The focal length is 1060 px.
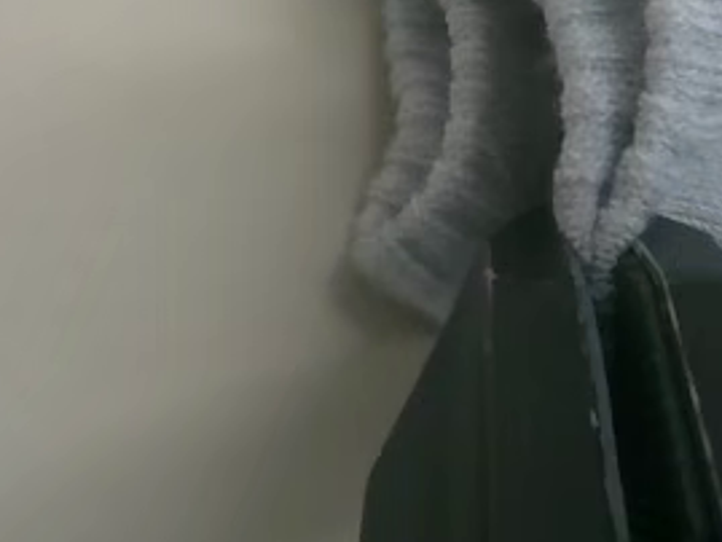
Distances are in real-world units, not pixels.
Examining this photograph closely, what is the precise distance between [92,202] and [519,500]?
0.165 ft

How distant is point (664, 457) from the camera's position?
0.067m

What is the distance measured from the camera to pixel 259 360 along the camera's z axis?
0.100 meters

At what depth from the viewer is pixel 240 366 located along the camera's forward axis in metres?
0.099

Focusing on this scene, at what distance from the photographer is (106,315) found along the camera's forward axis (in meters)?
0.095

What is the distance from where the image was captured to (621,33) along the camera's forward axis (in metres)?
0.083

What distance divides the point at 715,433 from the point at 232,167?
0.176 feet

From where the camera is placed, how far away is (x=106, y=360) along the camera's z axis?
0.308ft

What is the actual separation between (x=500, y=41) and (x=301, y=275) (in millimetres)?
29

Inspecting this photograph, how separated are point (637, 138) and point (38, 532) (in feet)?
0.189

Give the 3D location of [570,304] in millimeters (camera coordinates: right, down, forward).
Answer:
(15, 2, 74)

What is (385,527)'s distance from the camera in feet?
0.211

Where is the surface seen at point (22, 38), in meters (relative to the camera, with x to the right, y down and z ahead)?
(-0.029, -0.020, 0.094)

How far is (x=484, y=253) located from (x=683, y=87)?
0.021m

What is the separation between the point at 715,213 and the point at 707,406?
0.101 ft

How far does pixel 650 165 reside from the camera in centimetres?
8.1

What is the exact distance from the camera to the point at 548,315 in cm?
7.3

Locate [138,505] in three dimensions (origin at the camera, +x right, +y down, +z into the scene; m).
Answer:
(-0.019, 0.019, 0.093)
